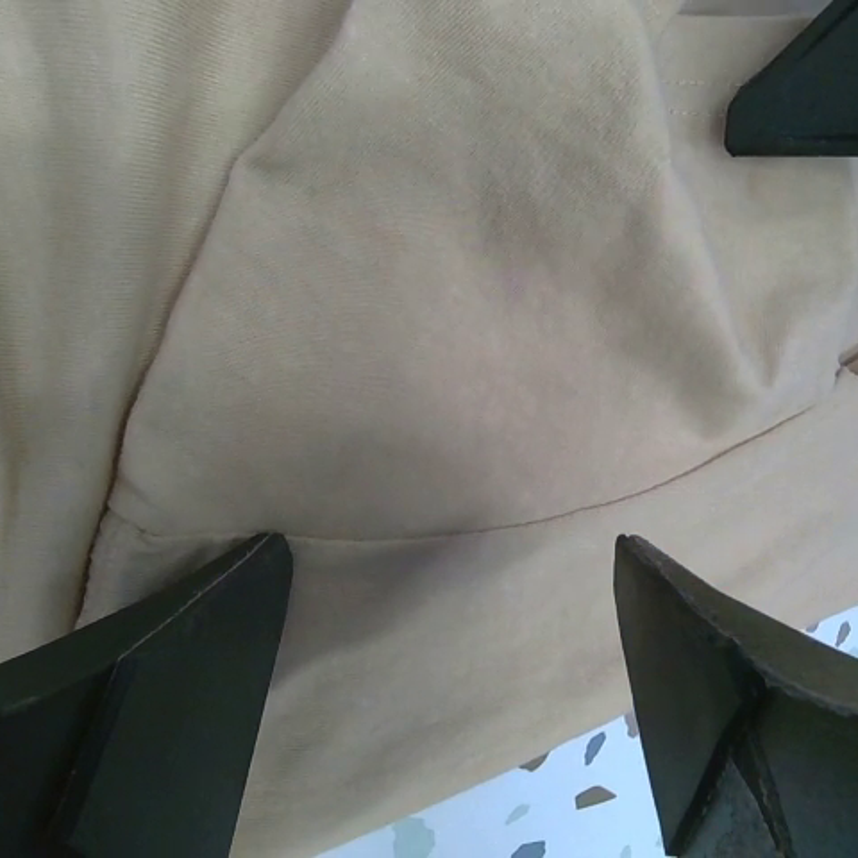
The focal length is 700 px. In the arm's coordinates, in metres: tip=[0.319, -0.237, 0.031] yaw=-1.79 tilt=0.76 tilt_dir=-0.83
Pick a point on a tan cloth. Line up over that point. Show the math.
Tan cloth: at (413, 286)
Where the gripper would land: (409, 519)
Error right in the image ≈ 0.001 m
Error up in the image ≈ 0.055 m
Image right, in the arm's axes = (cos(yaw), sin(yaw)) = (cos(-1.79), sin(-1.79)) = (-0.217, -0.976)
Image up, in the arm's axes = (-sin(yaw), cos(yaw)) = (0.976, -0.217)
Move = error right · image right + error up · image up = 0.001 · (-0.217, -0.976) + 0.055 · (0.976, -0.217) = (0.053, -0.013) m
New position = tip + move = (0.319, -0.237) + (0.053, -0.013) = (0.372, -0.250) m
Distance to move = √(0.053² + (-0.013)²) = 0.055 m
Lined up before moving (within 0.02 m)? 0.055 ≥ 0.02, so no
